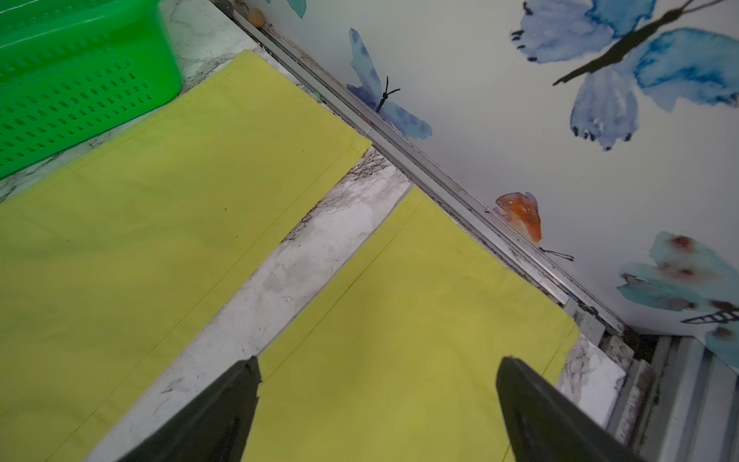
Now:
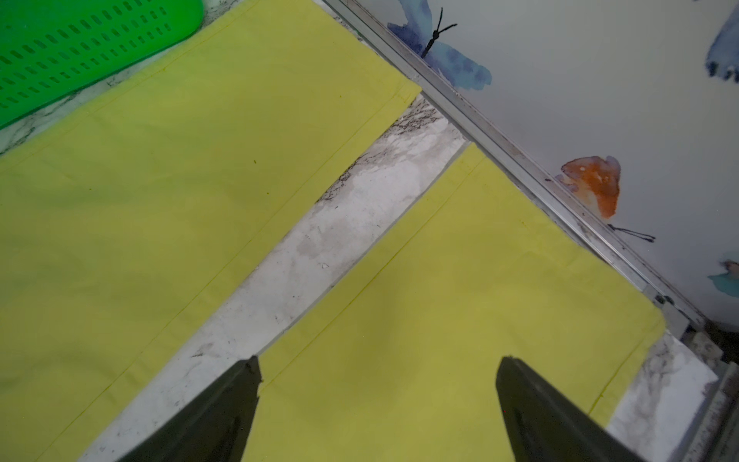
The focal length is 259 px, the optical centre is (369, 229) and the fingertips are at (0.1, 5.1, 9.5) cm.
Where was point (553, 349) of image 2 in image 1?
[490, 357]
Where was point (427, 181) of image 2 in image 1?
[378, 219]
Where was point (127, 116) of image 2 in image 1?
[108, 173]
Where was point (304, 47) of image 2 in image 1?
[271, 110]
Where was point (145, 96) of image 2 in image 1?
[125, 155]
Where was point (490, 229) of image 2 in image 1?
[433, 258]
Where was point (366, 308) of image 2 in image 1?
[326, 334]
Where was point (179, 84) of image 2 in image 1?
[157, 143]
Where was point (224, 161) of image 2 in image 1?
[197, 209]
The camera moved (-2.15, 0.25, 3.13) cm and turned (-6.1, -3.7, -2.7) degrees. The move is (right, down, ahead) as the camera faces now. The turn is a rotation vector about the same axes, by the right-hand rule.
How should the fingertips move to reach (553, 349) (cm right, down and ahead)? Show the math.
Match in image 1: (490, 357)
Lens distortion: small
With the camera's turn undone = (490, 357) rotated by (6.1, 3.7, 2.7) degrees = (499, 333)
Parallax in x = 499 - 553 = -54 px
Pixels from centre = 499 - 369 = 130 px
Depth = (focal length * move right - pixels from centre * move ahead) / parallax = (259 * (-2.15) - 130 * 3.13) / (-54) = (-556.85 - 406.9) / (-54) = -963.75 / (-54) = 17.8 cm
Right of the camera ≈ 12.7 cm
Down from the camera ≈ 7.7 cm
From the fingertips = (right, down, depth) - fingertips = (12.7, 7.7, 17.8) - (0.1, 5.1, 9.5) = (12.6, 2.6, 8.3) cm
Between the fingers? no
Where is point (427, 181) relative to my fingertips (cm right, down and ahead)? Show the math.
Match in image 1: (378, 219)
Lens distortion: small
With the camera's turn undone = (378, 219) rotated by (6.1, 3.7, 2.7) degrees = (396, 192)
Parallax in x = 396 - 427 = -31 px
Pixels from centre = 396 - 369 = 27 px
Depth = (focal length * move right - pixels from centre * move ahead) / parallax = (259 * (-2.15) - 27 * 3.13) / (-31) = (-556.85 - 84.51) / (-31) = -641.36 / (-31) = 20.7 cm
Right of the camera ≈ 4.6 cm
Down from the camera ≈ -3.6 cm
From the fingertips = (right, down, depth) - fingertips = (4.6, -3.6, 20.7) - (0.1, 5.1, 9.5) = (4.5, -8.7, 11.2) cm
Between the fingers? no
